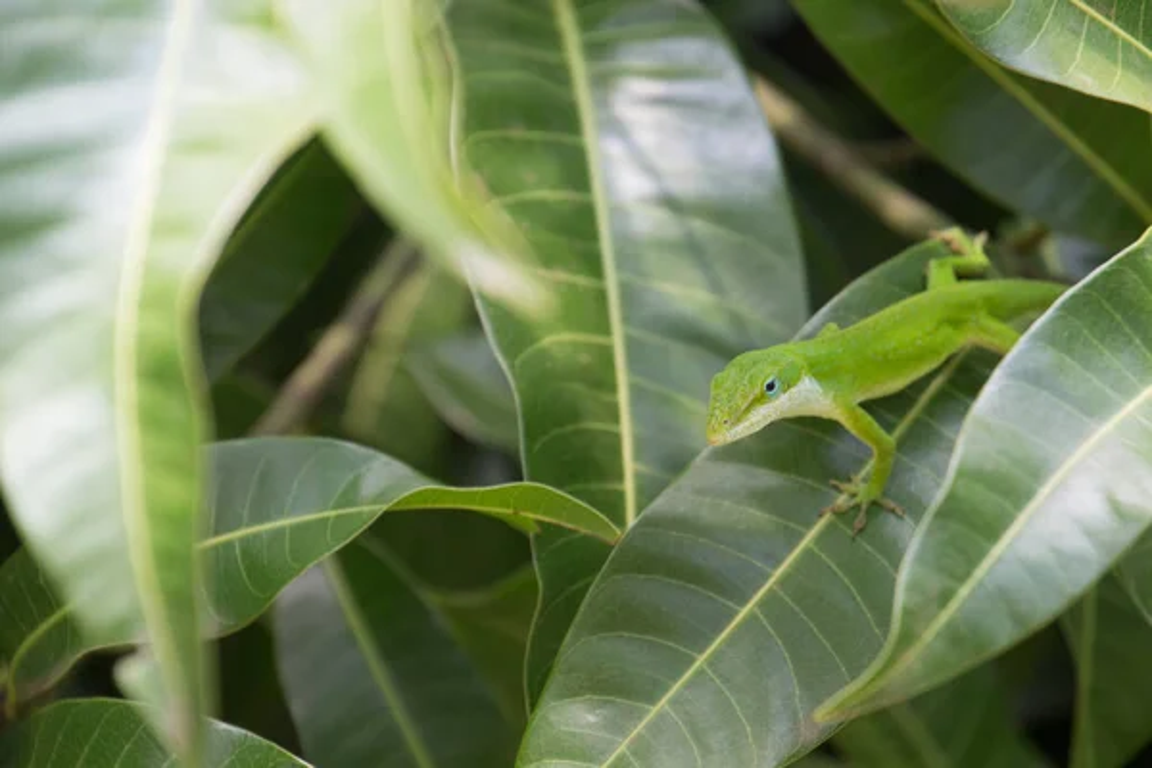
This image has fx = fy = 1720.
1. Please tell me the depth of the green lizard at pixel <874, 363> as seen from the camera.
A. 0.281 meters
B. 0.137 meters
A
